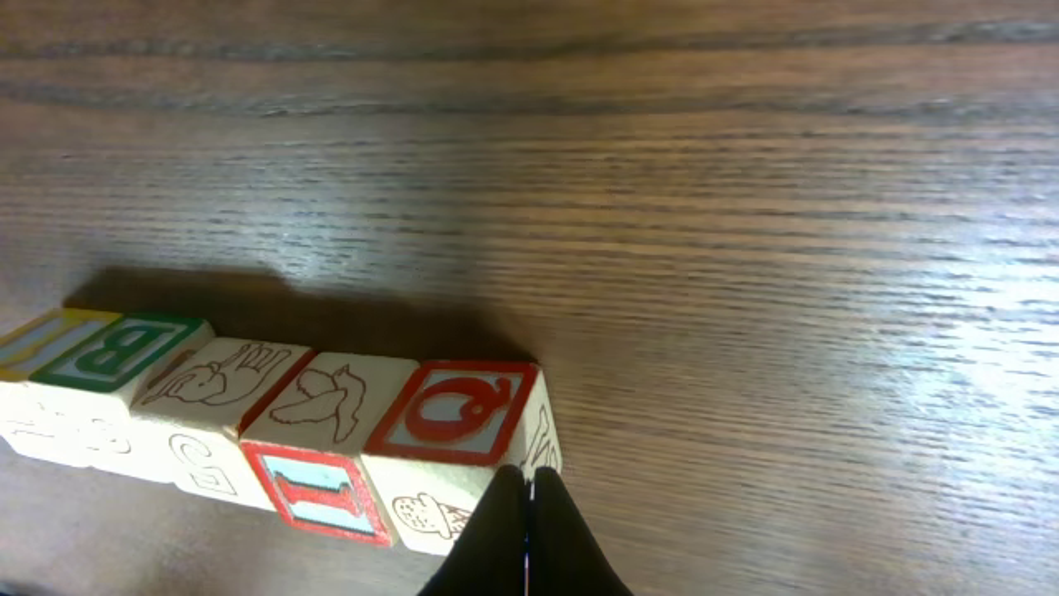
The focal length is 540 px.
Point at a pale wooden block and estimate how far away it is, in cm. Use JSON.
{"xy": [303, 439], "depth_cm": 10.7}
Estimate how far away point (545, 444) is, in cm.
11.9
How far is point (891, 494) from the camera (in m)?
0.11
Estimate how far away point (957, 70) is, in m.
0.07
